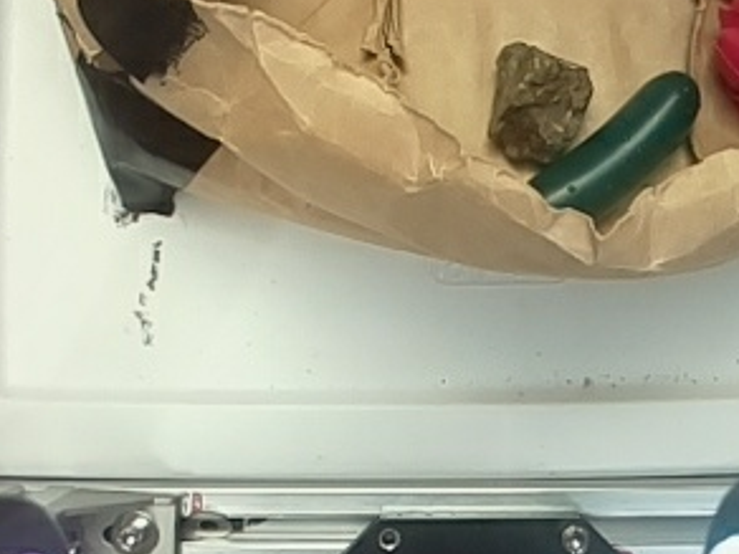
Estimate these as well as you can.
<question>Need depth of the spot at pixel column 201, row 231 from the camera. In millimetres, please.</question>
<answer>Roughly 293 mm.</answer>
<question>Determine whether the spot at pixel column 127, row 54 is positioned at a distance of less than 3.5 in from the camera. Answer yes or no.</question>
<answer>no</answer>
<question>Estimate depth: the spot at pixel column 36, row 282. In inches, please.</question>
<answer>It's roughly 11.6 in from the lens.</answer>
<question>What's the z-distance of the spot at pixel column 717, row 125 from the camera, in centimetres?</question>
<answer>It's 27.7 cm away.</answer>
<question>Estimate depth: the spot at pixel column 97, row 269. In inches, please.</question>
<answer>About 11.6 in from the camera.</answer>
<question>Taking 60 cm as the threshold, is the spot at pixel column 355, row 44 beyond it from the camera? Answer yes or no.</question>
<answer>no</answer>
